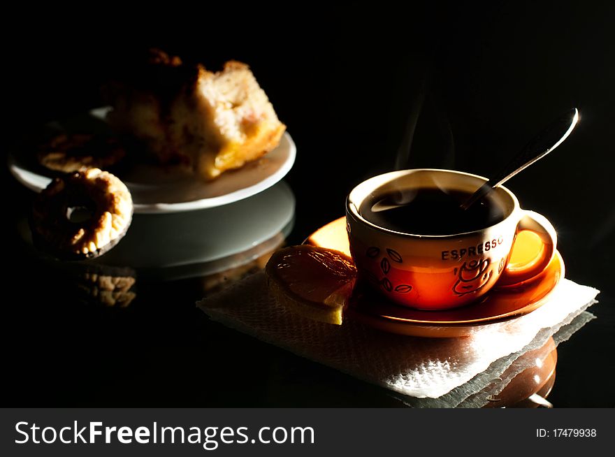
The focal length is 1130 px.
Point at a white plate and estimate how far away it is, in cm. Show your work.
Position in the image: (180, 181)
Opposite edges: (19, 181), (289, 170)
Size in the image = √((289 - 19)² + (181 - 170)²) = 270 px
True size ≈ 15.1 cm
Distance from the camera = focal length · true size / size in the image = 1130 · 15.1 / 270 = 63.2 cm
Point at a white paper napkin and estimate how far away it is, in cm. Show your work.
Position in the image: (399, 350)
Opposite edges: (200, 305), (575, 330)
Size in the image = √((575 - 200)² + (330 - 305)²) = 376 px
True size ≈ 15.5 cm
Distance from the camera = focal length · true size / size in the image = 1130 · 15.5 / 376 = 46.6 cm
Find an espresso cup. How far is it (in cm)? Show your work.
Position in the image: (444, 253)
Opposite edges: (348, 238), (553, 251)
Size in the image = √((553 - 348)² + (251 - 238)²) = 205 px
True size ≈ 8.3 cm
Distance from the camera = focal length · true size / size in the image = 1130 · 8.3 / 205 = 45.8 cm
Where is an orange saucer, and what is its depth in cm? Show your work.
Position in the image: (447, 318)
Opposite edges: (305, 242), (546, 299)
Size in the image = √((546 - 305)² + (299 - 242)²) = 248 px
True size ≈ 10.1 cm
Distance from the camera = focal length · true size / size in the image = 1130 · 10.1 / 248 = 46.0 cm
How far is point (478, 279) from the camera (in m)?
0.455
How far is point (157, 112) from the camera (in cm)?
65.7
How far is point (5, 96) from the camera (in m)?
0.849
